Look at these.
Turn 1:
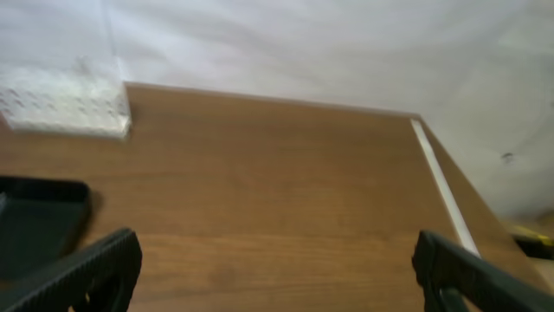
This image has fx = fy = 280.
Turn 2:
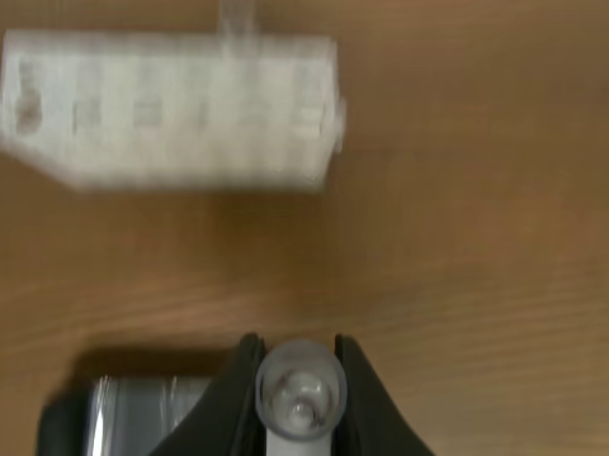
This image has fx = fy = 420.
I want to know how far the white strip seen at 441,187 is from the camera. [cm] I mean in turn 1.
58.7 cm

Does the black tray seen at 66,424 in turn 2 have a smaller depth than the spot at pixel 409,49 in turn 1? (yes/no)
yes

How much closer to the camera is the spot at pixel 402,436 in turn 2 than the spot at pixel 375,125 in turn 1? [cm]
64.3 cm

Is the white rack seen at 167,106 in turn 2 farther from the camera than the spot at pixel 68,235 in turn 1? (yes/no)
no

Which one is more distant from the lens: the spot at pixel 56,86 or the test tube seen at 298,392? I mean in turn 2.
the spot at pixel 56,86

